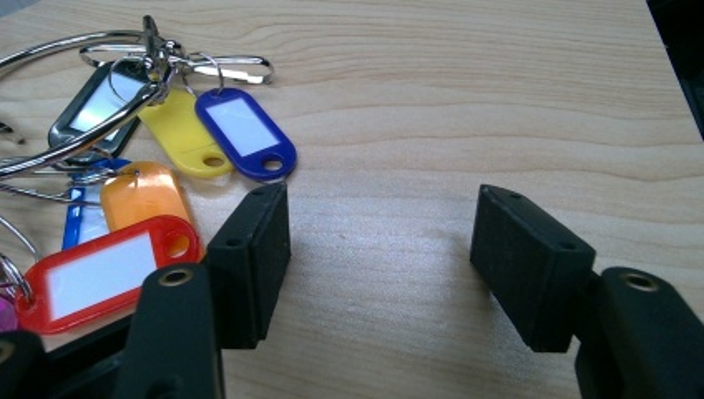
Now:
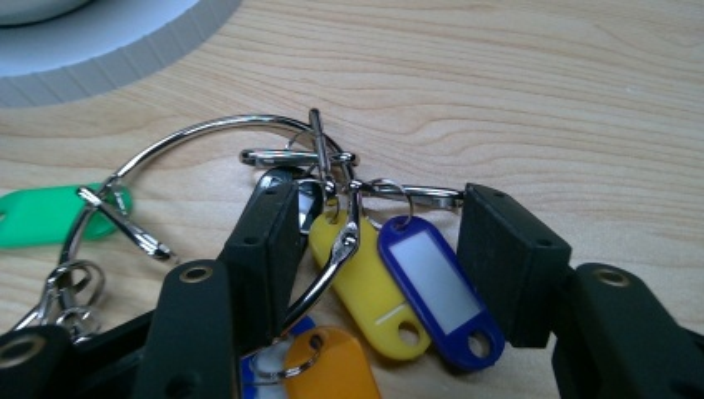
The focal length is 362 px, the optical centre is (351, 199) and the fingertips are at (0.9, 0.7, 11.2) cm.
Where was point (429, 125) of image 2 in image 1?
[256, 30]
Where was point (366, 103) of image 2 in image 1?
[205, 20]
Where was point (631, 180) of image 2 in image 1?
[416, 53]
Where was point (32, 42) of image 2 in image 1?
out of view
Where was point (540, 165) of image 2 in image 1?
[344, 49]
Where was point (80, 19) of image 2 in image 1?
out of view
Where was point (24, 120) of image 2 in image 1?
out of view
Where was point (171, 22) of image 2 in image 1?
out of view
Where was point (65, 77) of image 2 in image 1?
out of view
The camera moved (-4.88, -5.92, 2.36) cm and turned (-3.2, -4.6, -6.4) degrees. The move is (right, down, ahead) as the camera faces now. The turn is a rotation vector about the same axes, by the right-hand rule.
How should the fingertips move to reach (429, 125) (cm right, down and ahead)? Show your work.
Same point in image 1: (256, 30)
Lens distortion: small
Without the rotation = (256, 30) rotated by (3.2, 4.6, 6.4) degrees = (305, -1)
Parallax in y = -1 - 125 = -126 px
Pixels from centre = -1 - 199 = -200 px
Depth = (focal length * move down - pixels from centre * move ahead) / parallax = (362 * (-5.92) - (-200) * 2.36) / (-126) = (-2143.04 - (-472)) / (-126) = -1671.04 / (-126) = 13.3 cm
Right of the camera = (x - centre x) * depth / focal length = (429 - 351) * 13.3 / 362 = 2.9 cm
Down from the camera = (y - centre y) * depth / focal length = (125 - 199) * 13.3 / 362 = -2.7 cm
From the fingertips = (right, down, depth) - fingertips = (2.9, -2.7, 13.3) - (0.9, 0.7, 11.2) = (2.0, -3.4, 2.1) cm
If I closed now, would that point be between the fingertips? no
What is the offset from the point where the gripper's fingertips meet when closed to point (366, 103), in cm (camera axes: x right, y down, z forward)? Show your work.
Same point in image 1: (205, 20)
Lens distortion: small
Without the rotation = (205, 20) rotated by (3.2, 4.6, 6.4) degrees = (256, -14)
Parallax in y = -14 - 103 = -117 px
Pixels from centre = -14 - 199 = -213 px
Depth = (focal length * move down - pixels from centre * move ahead) / parallax = (362 * (-5.92) - (-213) * 2.36) / (-117) = (-2143.04 - (-502.68)) / (-117) = -1640.36 / (-117) = 14.0 cm
Right of the camera = (x - centre x) * depth / focal length = (366 - 351) * 14.0 / 362 = 0.6 cm
Down from the camera = (y - centre y) * depth / focal length = (103 - 199) * 14.0 / 362 = -3.7 cm
From the fingertips = (right, down, depth) - fingertips = (0.6, -3.7, 14.0) - (0.9, 0.7, 11.2) = (-0.3, -4.4, 2.8) cm
If I closed now, would that point be between the fingertips? no
